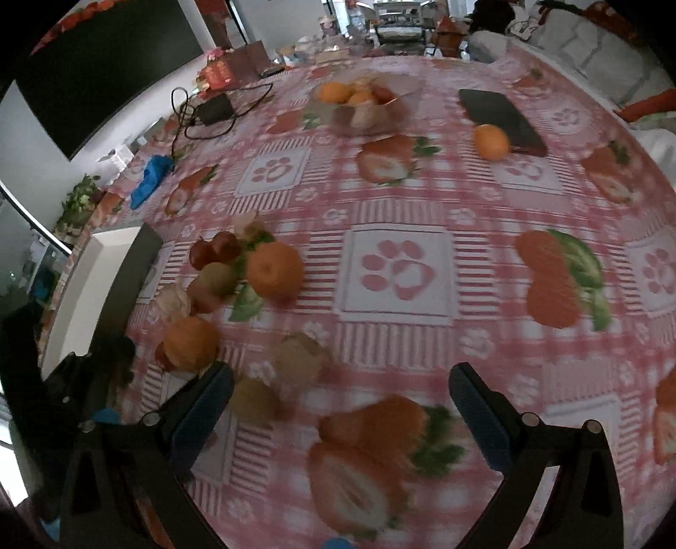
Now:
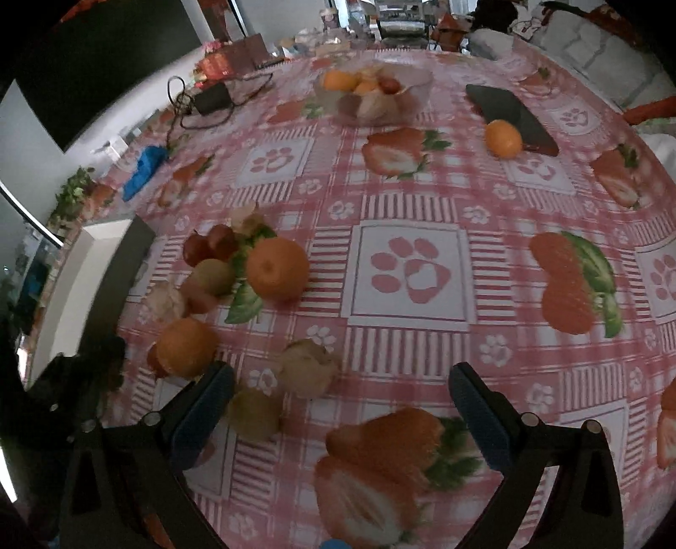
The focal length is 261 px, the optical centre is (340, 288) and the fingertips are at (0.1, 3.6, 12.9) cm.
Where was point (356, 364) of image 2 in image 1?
[347, 356]
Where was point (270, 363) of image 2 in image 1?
[269, 357]
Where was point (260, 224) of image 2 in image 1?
[261, 231]
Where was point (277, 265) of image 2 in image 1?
[275, 267]
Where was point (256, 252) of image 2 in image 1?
[256, 256]
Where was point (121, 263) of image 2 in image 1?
[129, 268]
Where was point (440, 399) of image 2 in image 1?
[424, 388]
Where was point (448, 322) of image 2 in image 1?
[432, 317]
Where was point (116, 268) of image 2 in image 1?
[125, 273]
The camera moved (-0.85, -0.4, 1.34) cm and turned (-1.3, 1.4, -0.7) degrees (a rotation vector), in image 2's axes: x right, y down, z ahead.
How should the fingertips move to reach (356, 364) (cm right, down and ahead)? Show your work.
Match in image 1: (347, 356)
Lens distortion: small
With the camera's turn undone = (347, 356) rotated by (1.3, -1.4, 0.7) degrees = (340, 350)
Shift in x = 340 - 356 = -16 px
Pixels from centre = 340 - 340 = 0 px
Depth = (focal length * move right - pixels from centre * move ahead) / shift = (261 * (-0.85) - 0 * 1.34) / (-16) = (-221.85 - 0) / (-16) = -221.85 / (-16) = 13.9 cm
Right of the camera ≈ 0.9 cm
Down from the camera ≈ 4.2 cm
From the fingertips = (right, down, depth) - fingertips = (0.9, 4.2, 13.9) - (0.1, 3.6, 12.9) = (0.8, 0.6, 1.0) cm
Between the fingers? maybe
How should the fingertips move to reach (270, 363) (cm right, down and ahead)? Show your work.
Match in image 1: (269, 357)
Lens distortion: small
With the camera's turn undone = (269, 357) rotated by (1.3, -1.4, 0.7) degrees = (262, 350)
Shift in y = 350 - 363 = -13 px
Pixels from centre = 350 - 288 = 62 px
Depth = (focal length * move down - pixels from centre * move ahead) / shift = (261 * (-0.4) - 62 * 1.34) / (-13) = (-104.4 - 83.08) / (-13) = -187.48 / (-13) = 14.4 cm
Right of the camera ≈ -4.1 cm
Down from the camera ≈ 4.4 cm
From the fingertips = (right, down, depth) - fingertips = (-4.1, 4.4, 14.4) - (0.1, 3.6, 12.9) = (-4.2, 0.8, 1.5) cm
Between the fingers? maybe
